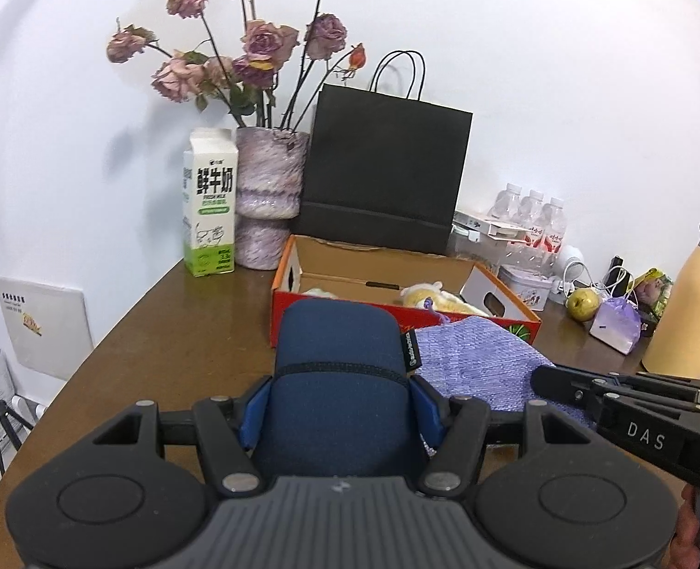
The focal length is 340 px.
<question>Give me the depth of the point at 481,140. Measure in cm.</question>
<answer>61.6 cm</answer>
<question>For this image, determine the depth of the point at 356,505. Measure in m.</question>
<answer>0.051 m</answer>
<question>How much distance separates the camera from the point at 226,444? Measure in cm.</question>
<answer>7.1 cm</answer>
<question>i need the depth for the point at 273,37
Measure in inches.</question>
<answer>13.6 in</answer>
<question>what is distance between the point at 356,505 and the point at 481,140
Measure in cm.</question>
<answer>70.6 cm</answer>
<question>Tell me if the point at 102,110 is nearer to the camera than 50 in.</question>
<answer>yes</answer>
